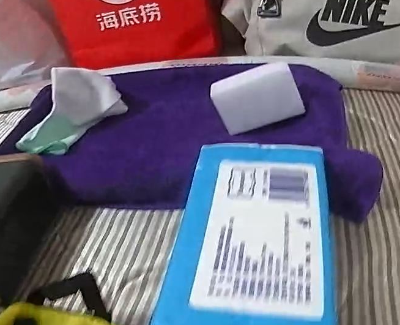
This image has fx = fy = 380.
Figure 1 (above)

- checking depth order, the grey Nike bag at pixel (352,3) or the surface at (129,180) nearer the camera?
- the surface at (129,180)
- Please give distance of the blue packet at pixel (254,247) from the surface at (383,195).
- ~170 mm
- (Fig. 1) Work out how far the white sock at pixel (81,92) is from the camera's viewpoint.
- ~407 mm
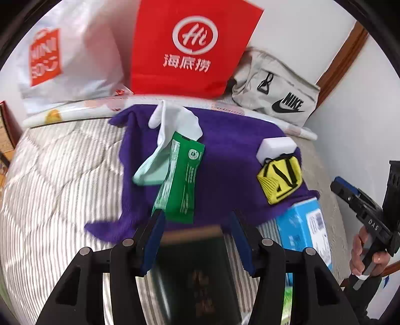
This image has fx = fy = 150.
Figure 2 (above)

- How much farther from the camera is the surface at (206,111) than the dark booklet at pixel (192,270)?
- ~155 mm
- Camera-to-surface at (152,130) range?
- ~247 mm
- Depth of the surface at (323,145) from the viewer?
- ~518 mm
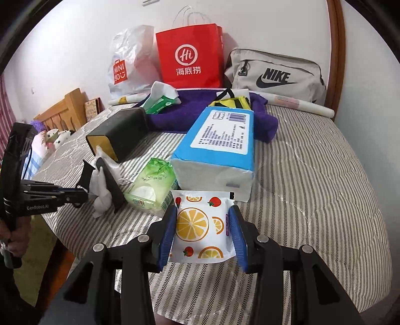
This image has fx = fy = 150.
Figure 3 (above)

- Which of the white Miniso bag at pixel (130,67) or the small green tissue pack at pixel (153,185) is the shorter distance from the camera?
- the small green tissue pack
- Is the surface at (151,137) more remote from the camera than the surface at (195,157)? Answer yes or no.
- yes
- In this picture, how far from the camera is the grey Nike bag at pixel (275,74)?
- ~382 mm
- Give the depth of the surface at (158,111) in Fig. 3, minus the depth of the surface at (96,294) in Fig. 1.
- 133 mm
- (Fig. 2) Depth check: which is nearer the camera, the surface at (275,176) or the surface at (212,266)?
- the surface at (212,266)
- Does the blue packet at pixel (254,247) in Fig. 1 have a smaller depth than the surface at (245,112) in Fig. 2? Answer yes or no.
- yes
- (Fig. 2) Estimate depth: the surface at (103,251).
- ~68 mm
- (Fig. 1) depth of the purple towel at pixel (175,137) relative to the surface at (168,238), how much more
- ~103 mm
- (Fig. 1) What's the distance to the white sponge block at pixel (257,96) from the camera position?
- ~350 mm
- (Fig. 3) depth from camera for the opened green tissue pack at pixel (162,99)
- ~406 mm
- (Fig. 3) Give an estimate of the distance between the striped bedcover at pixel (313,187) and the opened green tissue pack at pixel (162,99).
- ~427 mm
